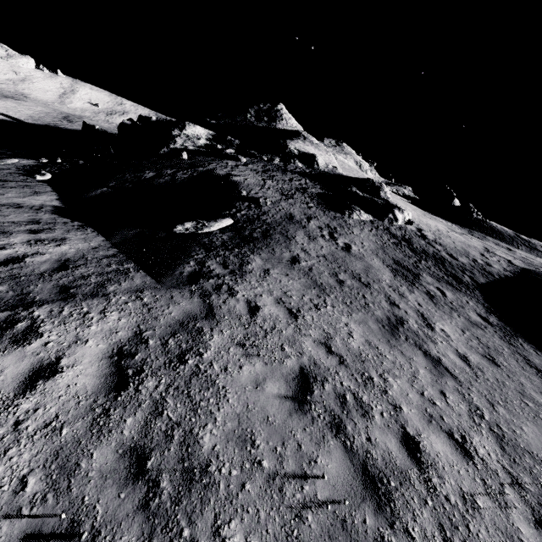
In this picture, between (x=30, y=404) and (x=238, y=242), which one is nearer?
(x=30, y=404)

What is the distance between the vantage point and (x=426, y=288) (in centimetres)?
1145

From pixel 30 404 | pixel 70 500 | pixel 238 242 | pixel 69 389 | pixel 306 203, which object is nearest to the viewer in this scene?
pixel 70 500

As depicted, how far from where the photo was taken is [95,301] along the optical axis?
5.50 meters

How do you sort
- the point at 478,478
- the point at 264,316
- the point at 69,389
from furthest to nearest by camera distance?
1. the point at 264,316
2. the point at 478,478
3. the point at 69,389

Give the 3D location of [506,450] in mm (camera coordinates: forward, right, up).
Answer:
(4961, 4302, -3279)

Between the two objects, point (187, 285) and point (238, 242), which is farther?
point (238, 242)

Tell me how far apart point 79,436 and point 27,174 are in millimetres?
17890

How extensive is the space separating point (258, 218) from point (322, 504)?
1208 centimetres

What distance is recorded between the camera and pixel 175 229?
35.7 ft

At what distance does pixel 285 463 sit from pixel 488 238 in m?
42.7

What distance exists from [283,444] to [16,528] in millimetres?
2955

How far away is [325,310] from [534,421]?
16.3ft

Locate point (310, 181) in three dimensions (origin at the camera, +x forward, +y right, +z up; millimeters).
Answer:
(24953, 3626, 8227)

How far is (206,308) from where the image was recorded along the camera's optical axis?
6324mm

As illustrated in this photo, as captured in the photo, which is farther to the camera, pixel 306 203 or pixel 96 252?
pixel 306 203

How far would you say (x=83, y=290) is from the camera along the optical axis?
19.1 feet

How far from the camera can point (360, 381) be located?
5.51 m

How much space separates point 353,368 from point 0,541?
17.8 ft

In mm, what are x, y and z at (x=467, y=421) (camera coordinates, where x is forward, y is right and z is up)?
(5316, 3846, -2949)

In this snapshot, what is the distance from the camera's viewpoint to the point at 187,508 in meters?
3.06

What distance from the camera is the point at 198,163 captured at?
22.4 meters

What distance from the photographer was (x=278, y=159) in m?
28.9
